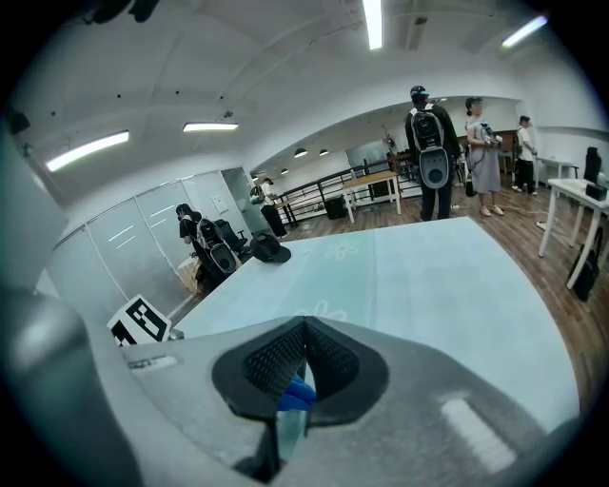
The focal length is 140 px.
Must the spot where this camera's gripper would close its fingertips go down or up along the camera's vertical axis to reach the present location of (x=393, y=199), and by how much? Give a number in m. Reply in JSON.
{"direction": "up", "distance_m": 1.114}

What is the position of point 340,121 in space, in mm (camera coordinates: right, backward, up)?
(735, -2561, 2743)

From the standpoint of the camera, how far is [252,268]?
746 millimetres

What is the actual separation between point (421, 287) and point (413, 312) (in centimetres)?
7.7

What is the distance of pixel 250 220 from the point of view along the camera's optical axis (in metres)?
4.082

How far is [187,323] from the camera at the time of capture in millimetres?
471

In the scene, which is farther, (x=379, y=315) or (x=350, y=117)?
(x=350, y=117)

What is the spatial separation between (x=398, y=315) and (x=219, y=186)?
4047mm

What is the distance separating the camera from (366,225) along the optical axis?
2.378 metres

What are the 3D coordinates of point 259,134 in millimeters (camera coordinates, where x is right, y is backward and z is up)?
(-1291, -3204, 2973)

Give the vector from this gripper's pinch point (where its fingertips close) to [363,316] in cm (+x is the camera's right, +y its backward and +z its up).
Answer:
(13.7, -18.8, -11.2)

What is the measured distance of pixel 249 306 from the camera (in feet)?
1.530

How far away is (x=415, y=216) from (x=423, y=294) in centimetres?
240.3

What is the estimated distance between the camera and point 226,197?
3281 mm

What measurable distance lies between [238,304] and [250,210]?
4043mm

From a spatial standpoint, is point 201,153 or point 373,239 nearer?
point 373,239

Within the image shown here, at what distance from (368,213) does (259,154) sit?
3.325 meters

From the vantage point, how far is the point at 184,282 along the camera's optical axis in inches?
85.19

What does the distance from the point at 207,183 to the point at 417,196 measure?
4.871m

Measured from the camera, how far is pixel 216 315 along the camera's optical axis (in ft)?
1.562

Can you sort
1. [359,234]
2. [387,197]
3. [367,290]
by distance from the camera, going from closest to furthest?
1. [367,290]
2. [359,234]
3. [387,197]

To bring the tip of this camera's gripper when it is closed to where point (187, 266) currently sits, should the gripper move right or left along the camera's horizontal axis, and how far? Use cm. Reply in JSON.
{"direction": "left", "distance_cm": 183.5}

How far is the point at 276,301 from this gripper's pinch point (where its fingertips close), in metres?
0.381

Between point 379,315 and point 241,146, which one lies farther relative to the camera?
point 241,146

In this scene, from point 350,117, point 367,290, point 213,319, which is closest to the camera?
point 367,290

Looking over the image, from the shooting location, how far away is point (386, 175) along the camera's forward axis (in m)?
2.177

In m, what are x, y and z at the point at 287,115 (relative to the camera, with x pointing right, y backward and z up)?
(-0.467, -2.763, 3.132)
